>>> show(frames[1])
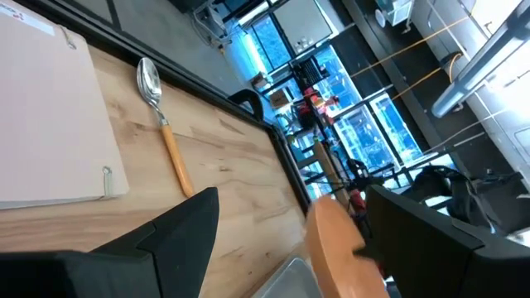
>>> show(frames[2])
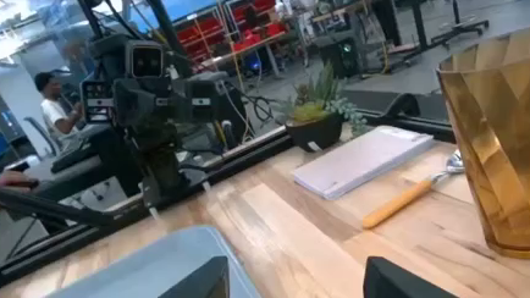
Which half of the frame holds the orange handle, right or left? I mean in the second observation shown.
Right.
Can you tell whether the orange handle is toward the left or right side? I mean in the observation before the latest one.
Left.
